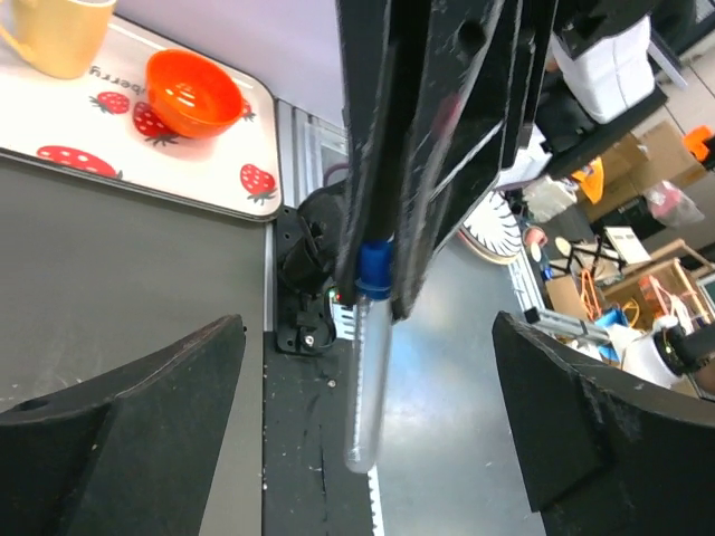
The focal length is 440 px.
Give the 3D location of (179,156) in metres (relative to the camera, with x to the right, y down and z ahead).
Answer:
(-0.215, -0.131, 0.508)

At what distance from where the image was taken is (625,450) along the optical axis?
71 mm

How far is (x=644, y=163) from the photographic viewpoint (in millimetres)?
3740

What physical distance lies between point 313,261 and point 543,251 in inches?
108.97

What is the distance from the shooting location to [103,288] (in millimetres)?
389

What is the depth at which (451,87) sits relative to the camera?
116 mm

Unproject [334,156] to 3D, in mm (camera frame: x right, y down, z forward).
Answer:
(-46, -179, 699)

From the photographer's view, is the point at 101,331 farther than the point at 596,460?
Yes

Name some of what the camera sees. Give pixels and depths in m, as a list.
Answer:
- strawberry tray [134, 168]: 0.464 m
- orange bowl [196, 92]: 0.531 m
- blue-capped test tube [366, 380]: 0.140 m
- yellow mug [56, 34]: 0.418 m

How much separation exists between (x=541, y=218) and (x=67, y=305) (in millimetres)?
3192

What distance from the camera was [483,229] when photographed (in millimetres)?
818

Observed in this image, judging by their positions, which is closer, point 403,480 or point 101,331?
point 101,331

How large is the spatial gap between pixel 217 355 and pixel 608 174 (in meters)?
4.53

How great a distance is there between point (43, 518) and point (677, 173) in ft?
14.52

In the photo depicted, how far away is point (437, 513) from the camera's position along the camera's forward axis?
483 mm

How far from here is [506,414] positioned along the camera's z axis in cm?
63.6

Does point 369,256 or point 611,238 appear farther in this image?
point 611,238

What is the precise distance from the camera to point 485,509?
0.53m
